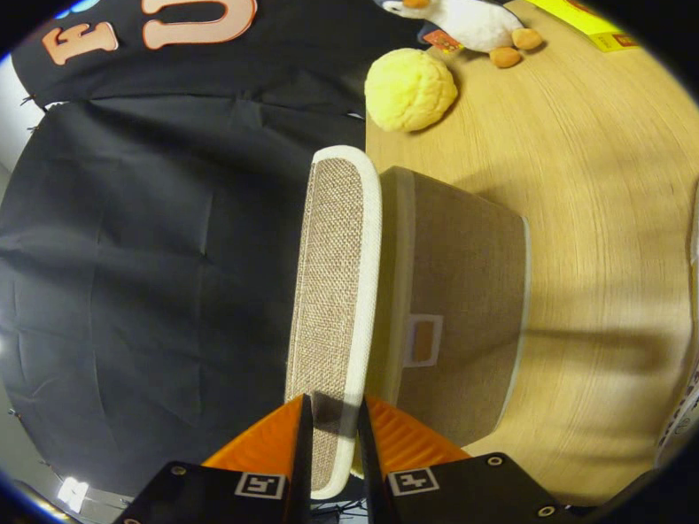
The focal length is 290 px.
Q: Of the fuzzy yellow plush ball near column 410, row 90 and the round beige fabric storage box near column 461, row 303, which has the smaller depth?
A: the round beige fabric storage box
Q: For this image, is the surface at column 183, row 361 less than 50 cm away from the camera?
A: no
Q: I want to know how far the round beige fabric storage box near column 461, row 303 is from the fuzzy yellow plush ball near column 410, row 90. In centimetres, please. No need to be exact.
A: 36 cm
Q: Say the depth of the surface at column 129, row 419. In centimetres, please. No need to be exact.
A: 68 cm
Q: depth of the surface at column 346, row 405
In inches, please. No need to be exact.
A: 5 in
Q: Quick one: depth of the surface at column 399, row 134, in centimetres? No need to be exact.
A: 53 cm
